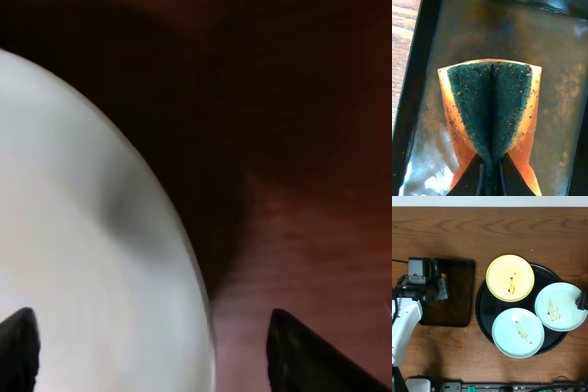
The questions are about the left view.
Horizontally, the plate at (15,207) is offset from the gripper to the left.
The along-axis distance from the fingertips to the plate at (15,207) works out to 0.07 metres.
